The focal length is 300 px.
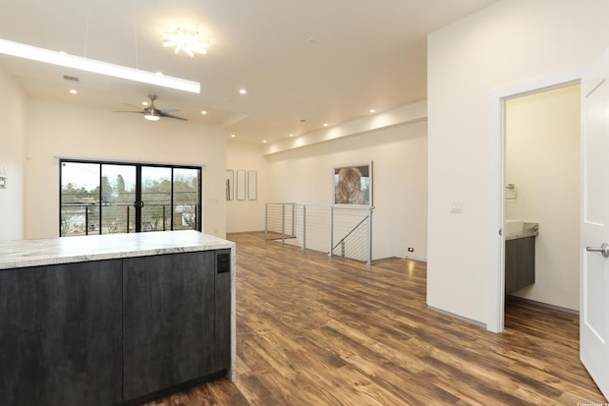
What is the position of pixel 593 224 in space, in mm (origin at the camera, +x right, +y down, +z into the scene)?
(2003, 150, 2097)

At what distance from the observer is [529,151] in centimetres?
369

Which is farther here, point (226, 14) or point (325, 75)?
point (325, 75)

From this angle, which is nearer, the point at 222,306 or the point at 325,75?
the point at 222,306

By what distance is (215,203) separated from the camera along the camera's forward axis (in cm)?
810

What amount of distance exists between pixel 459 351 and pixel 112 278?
2646 millimetres

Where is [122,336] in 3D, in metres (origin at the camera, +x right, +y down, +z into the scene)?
(-1.07, 0.79, 1.77)

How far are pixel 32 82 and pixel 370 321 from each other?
21.3 feet

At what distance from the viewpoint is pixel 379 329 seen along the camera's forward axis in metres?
2.93

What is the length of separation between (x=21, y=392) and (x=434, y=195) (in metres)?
3.62

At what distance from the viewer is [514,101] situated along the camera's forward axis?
378 centimetres

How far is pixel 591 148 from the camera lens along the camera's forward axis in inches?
84.8

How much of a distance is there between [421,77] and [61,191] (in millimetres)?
7410

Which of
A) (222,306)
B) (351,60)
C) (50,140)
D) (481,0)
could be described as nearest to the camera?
(222,306)

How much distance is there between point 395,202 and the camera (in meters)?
6.88

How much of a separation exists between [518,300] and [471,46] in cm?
303

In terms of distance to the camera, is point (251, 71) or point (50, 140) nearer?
point (251, 71)

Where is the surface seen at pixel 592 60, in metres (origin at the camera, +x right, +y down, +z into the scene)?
(2.20, -1.09, 2.32)

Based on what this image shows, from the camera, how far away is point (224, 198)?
27.2 feet

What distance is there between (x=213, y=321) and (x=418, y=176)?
5395mm

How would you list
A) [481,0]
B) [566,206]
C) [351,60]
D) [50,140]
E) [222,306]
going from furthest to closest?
[50,140] > [351,60] > [566,206] > [481,0] > [222,306]

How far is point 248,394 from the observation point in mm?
1977

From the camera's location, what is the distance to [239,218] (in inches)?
420
